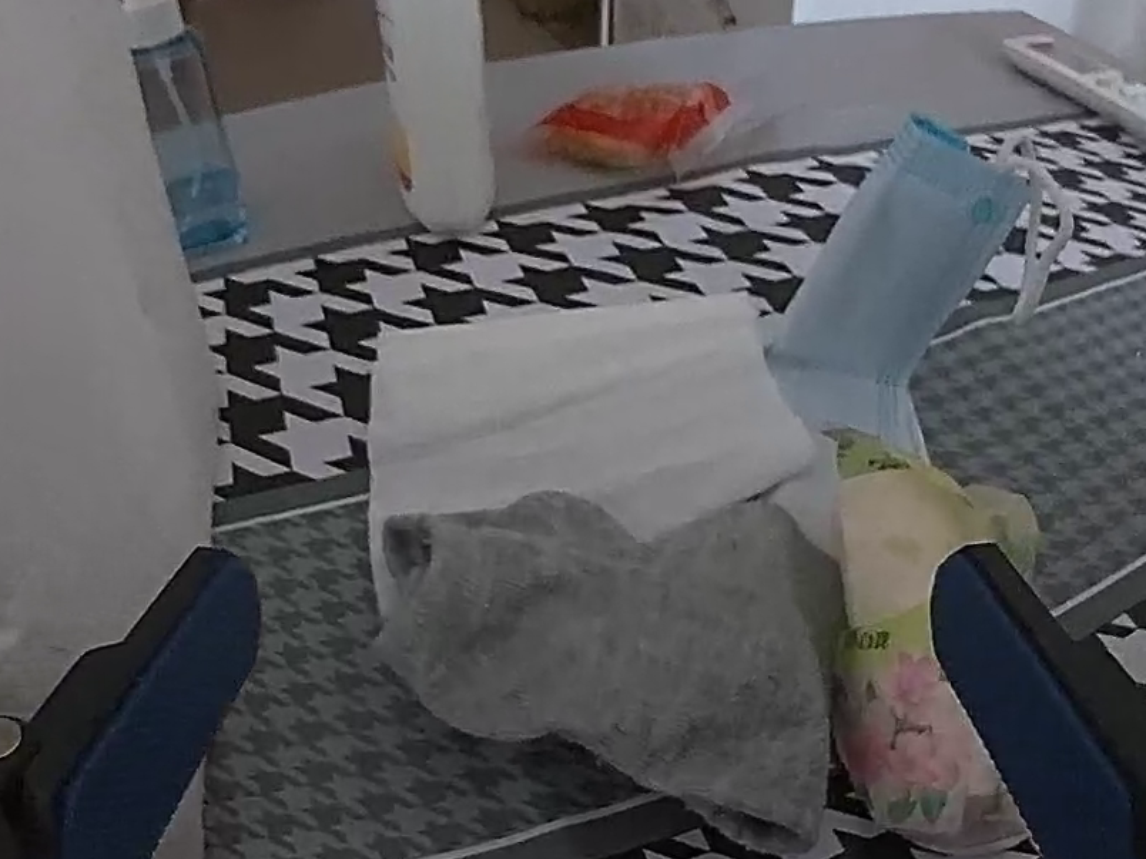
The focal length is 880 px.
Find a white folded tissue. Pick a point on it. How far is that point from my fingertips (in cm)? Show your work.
Where the fingertips would meet: pixel (590, 533), depth ≈ 13.1 cm
White folded tissue: pixel (573, 412), depth ≈ 24.3 cm
Ahead = object depth - fingertip depth = 24.3 - 13.1 = 11.2 cm
Right of the fingertips ≈ -0.5 cm
Down from the fingertips ≈ -0.5 cm
Straight-line distance = √(ahead² + right² + down²) = √(11.2² + (-0.5)² + (-0.5)²) = 11.2 cm
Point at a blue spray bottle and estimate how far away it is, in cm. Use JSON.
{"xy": [181, 113], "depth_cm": 30.2}
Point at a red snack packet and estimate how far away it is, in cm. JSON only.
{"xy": [637, 120], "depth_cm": 36.8}
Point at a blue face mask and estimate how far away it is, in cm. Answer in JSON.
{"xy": [901, 255], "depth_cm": 22.2}
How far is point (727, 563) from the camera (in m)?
0.175
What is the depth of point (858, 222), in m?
0.225
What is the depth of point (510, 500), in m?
0.221
